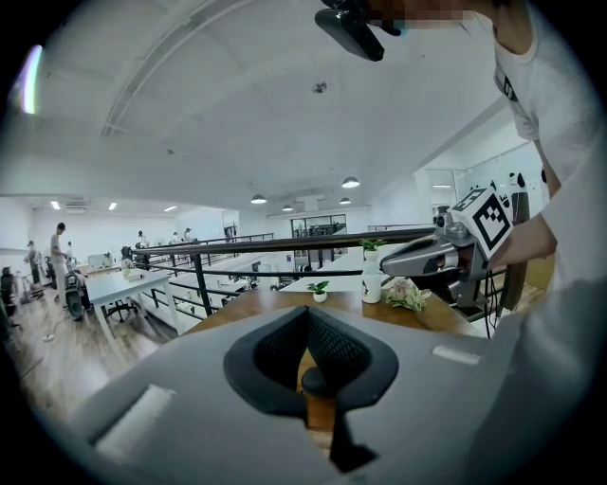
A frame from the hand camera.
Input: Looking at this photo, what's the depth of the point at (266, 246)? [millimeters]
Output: 874 mm
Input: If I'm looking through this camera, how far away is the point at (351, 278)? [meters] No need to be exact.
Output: 0.86 m
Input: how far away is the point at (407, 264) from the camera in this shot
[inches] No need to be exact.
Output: 6 in
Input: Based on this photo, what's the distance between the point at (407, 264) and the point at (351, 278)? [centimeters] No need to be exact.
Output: 74 cm
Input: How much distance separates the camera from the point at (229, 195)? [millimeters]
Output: 4259 mm
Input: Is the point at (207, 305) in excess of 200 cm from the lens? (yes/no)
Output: no
